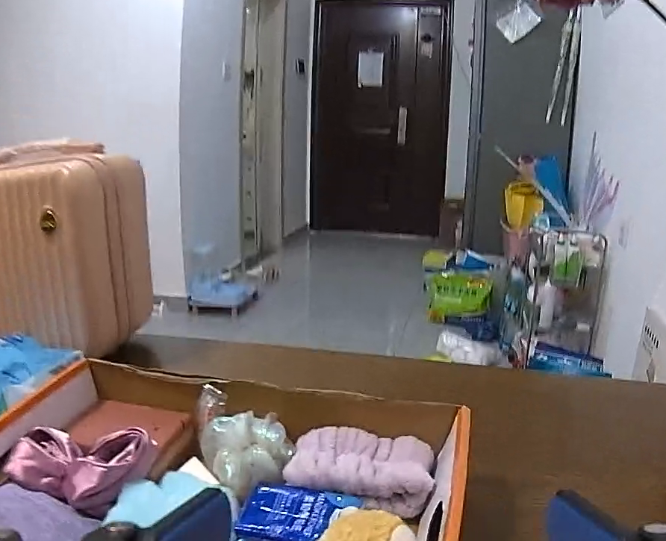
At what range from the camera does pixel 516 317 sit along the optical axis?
2276 mm

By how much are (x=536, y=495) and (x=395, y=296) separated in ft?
9.49

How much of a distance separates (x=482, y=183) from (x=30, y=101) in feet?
8.77

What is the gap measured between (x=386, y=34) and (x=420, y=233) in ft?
5.88

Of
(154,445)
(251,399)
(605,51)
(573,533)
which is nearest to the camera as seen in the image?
(573,533)

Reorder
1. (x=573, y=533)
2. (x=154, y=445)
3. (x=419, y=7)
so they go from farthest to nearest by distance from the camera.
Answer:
1. (x=419, y=7)
2. (x=154, y=445)
3. (x=573, y=533)

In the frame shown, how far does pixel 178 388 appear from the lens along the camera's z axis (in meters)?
0.43

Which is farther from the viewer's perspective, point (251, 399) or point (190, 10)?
point (190, 10)

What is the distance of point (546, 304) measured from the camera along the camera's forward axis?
194.1 cm

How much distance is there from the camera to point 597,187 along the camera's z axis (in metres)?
2.06

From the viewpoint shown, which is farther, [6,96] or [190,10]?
[6,96]

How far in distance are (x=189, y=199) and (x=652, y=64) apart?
2.31m

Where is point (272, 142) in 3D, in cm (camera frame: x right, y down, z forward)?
(-46.0, -97.4, 410.8)

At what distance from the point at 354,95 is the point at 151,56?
234.4cm

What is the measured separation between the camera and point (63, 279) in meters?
0.54

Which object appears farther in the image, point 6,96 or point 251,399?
point 6,96

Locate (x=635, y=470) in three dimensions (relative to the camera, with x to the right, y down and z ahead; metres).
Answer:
(0.254, 0.162, 0.394)

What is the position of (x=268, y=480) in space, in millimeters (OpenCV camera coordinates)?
(-46, 141, 358)

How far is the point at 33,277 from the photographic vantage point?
0.55 metres

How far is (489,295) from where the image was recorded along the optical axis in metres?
2.69

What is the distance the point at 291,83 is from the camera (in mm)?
4383

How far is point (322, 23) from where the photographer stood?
15.078 ft

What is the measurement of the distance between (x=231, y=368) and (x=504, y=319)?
2.09m
